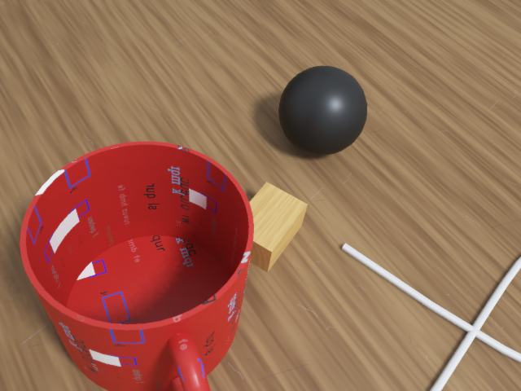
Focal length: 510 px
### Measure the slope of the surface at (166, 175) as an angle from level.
90 degrees.

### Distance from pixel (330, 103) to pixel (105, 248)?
160 millimetres.

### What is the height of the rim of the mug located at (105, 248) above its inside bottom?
76 millimetres.

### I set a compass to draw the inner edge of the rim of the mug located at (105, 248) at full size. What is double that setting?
90 millimetres.

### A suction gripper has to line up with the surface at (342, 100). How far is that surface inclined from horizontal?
36 degrees.

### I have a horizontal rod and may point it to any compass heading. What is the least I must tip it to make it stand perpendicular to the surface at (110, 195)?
0 degrees.

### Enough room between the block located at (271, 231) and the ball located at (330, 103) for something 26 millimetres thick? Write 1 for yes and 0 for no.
1

